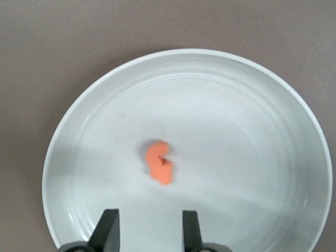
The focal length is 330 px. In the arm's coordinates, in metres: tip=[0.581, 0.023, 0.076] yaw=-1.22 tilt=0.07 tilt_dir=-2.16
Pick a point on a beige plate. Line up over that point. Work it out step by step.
Beige plate: at (188, 86)
Going straight down, the gripper lands at: (153, 177)
Gap right in the picture ≈ 0.025 m
Gap up in the picture ≈ 0.066 m
Picture right, in the arm's axes = (cos(yaw), sin(yaw)) = (cos(-1.22), sin(-1.22)) = (0.344, -0.939)
Picture up, in the arm's axes = (-sin(yaw), cos(yaw)) = (0.939, 0.344)
Move = gap right * picture right + gap up * picture up = 0.025 * (0.344, -0.939) + 0.066 * (0.939, 0.344) = (0.071, -0.001) m
Goal = tip + move = (0.581, 0.023) + (0.071, -0.001) = (0.652, 0.022) m
Length of the move = sqrt(0.071^2 + (-0.001)^2) = 0.071 m
Lined up before the move (within 0.02 m)? 0.071 >= 0.02, so no
